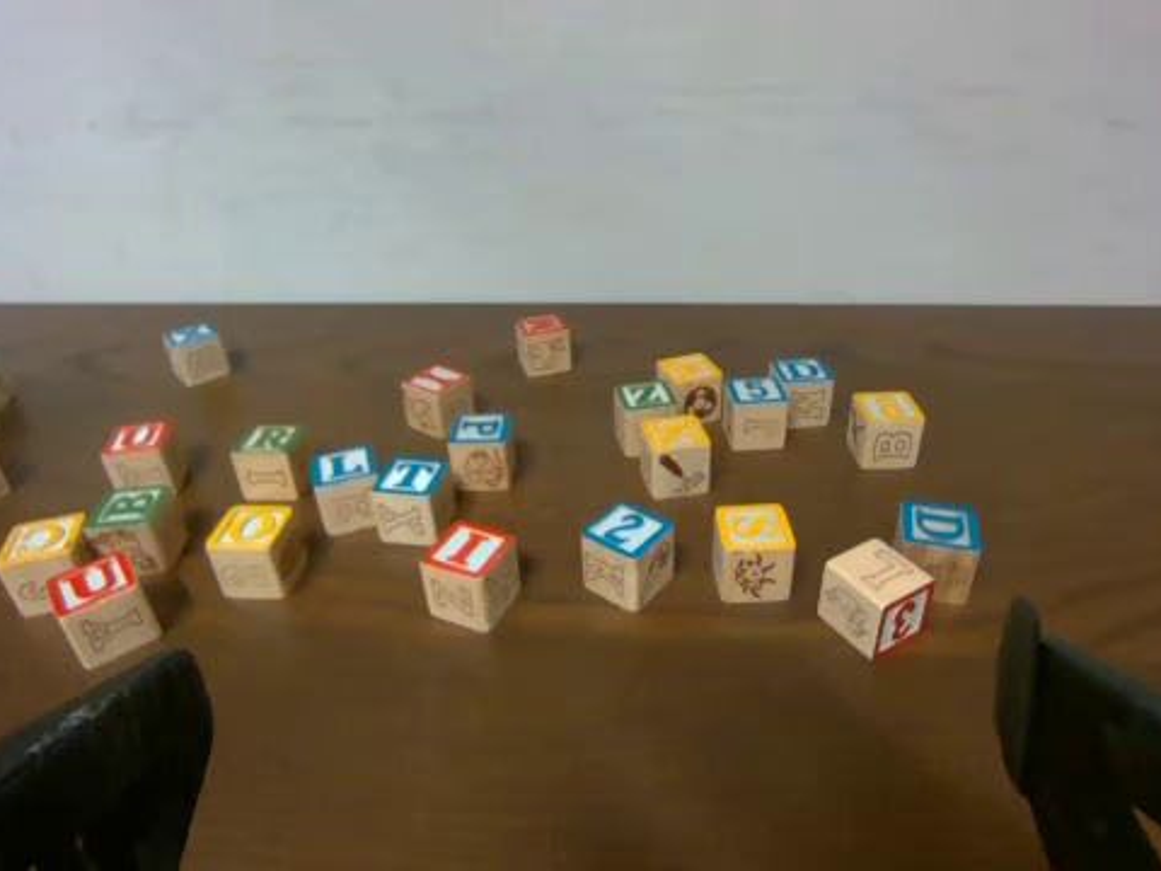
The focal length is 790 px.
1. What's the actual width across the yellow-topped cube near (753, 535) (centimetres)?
3.3 centimetres or so.
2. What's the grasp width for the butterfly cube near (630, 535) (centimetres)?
Roughly 4.1 centimetres.
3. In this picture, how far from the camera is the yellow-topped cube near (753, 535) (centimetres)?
Depth: 32.6 centimetres.
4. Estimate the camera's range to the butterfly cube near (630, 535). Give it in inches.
Maybe 12.9 inches.
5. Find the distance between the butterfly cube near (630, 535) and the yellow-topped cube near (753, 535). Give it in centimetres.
It's about 5.1 centimetres.
